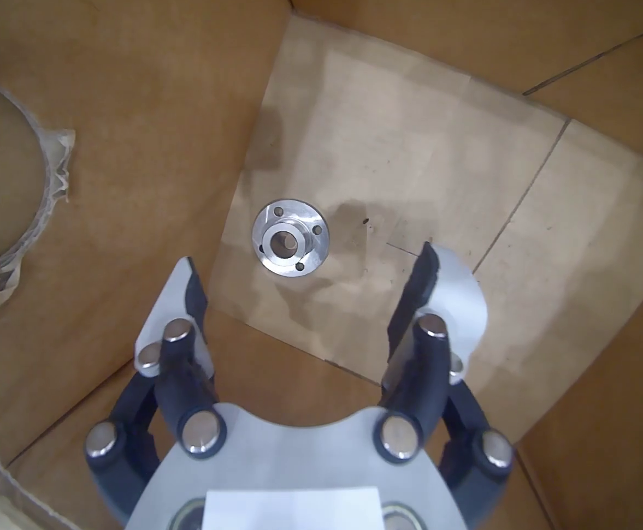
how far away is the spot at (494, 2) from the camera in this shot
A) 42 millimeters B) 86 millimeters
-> B
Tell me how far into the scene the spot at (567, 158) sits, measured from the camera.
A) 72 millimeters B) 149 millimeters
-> B
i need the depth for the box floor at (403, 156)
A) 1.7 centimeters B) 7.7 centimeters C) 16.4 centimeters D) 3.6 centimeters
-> C
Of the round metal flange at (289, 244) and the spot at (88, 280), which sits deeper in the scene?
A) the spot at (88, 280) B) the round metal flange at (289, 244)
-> B
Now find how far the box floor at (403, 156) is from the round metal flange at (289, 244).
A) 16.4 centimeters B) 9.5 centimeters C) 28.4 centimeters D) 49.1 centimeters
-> B
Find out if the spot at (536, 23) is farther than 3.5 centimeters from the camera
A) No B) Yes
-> B
